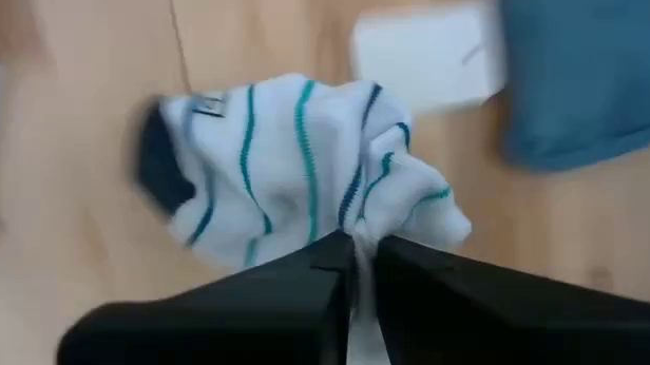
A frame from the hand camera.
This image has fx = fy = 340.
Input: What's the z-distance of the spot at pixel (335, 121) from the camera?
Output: From the lens, the spot at pixel (335, 121) is about 10.1 centimetres away.
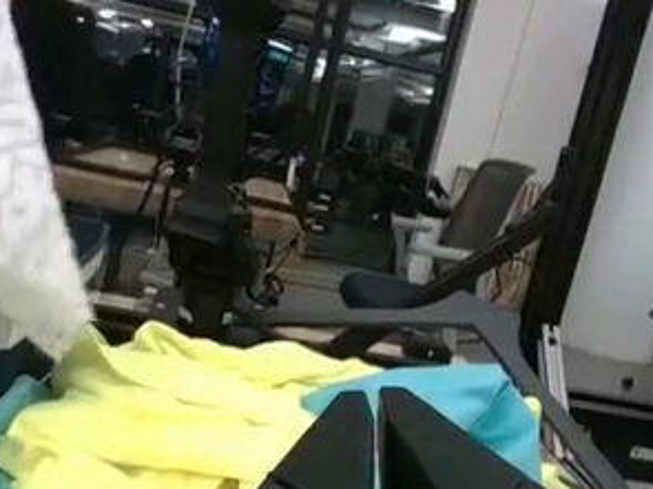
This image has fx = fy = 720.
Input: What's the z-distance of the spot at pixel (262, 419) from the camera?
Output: From the lens, the spot at pixel (262, 419) is about 39.8 centimetres away.
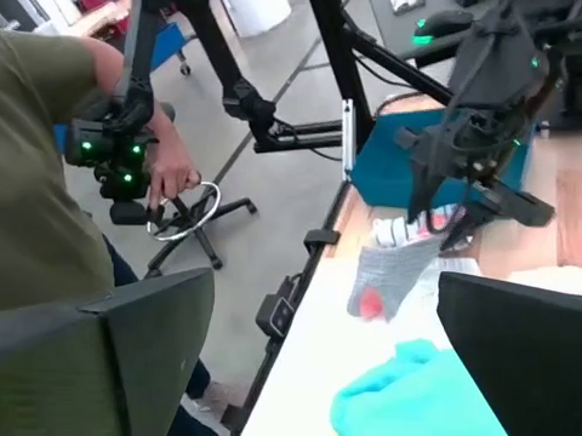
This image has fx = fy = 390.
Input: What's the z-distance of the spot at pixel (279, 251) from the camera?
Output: From the lens, the spot at pixel (279, 251) is about 195.5 centimetres away.
